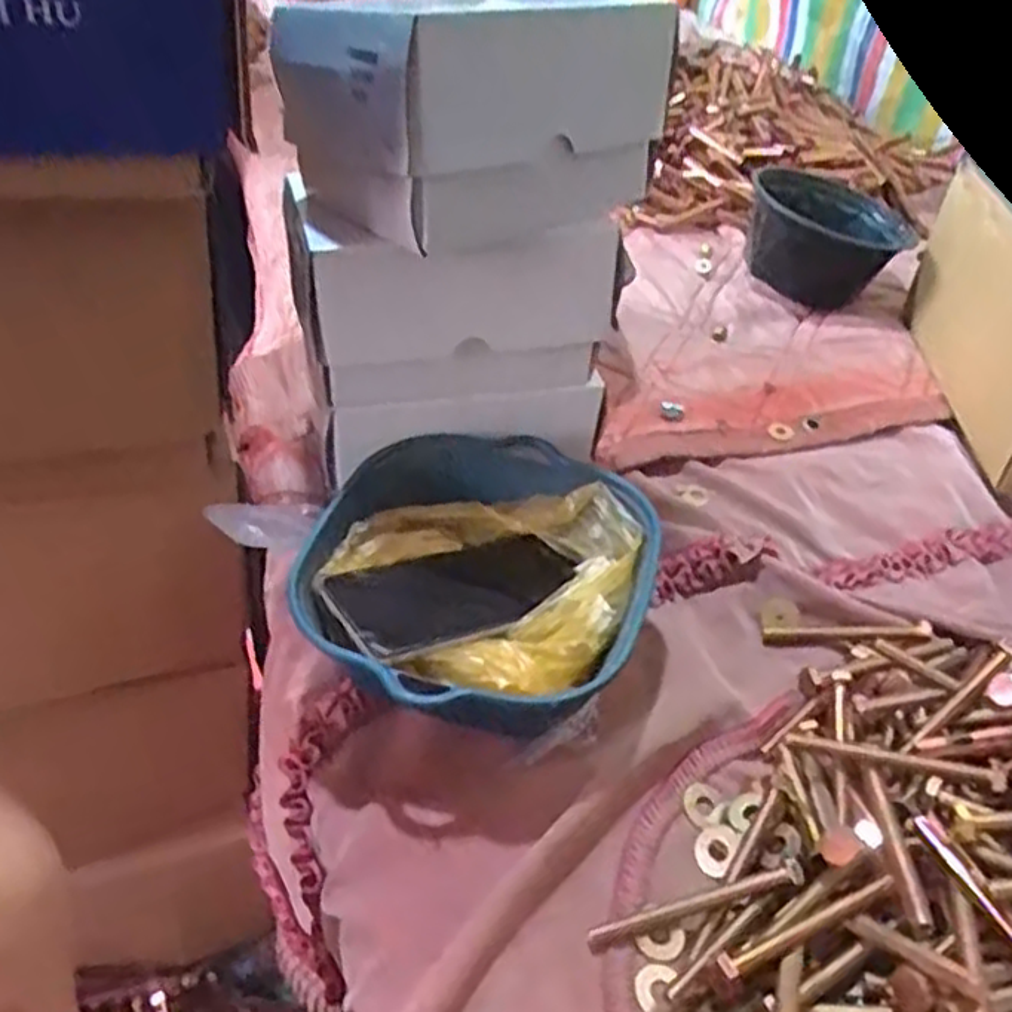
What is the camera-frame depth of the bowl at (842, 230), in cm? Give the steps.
Edge pixels: (761, 169), (911, 247)
True span across the view ≈ 16.7 cm
Span in pixels = √((911 - 761)² + (247 - 169)²) = 169 px
Focal length ≈ 910 px
Depth = focal length × true span / span in pixels = 910 × 16.7 / 169 = 89.9 cm
